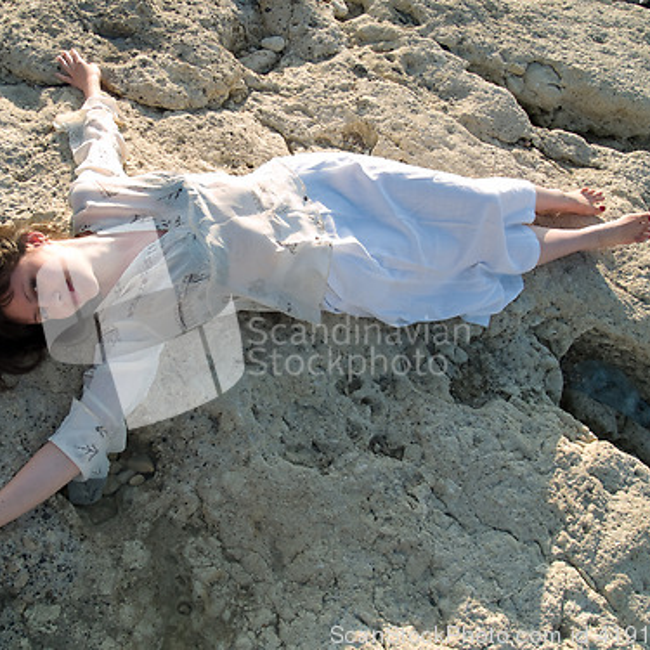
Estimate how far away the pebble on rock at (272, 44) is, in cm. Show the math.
Edges: (261, 40), (286, 46)
Actual size: about 10.8 cm
Size in pixels = sqrt((286 - 261)^2 + (46 - 40)^2) = 26 px
Focal length: about 720 px
Depth = focal length * actual size / size in pixels = 720 * 10.8 / 26 = 299.1 cm
